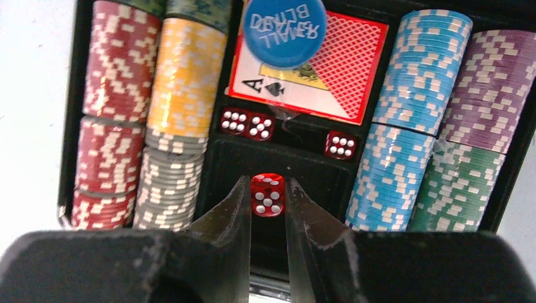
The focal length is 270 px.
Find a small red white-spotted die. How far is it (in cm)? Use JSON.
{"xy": [267, 182], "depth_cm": 14.0}
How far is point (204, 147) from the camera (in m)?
0.183
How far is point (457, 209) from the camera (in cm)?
16.5
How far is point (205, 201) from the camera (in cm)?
19.5
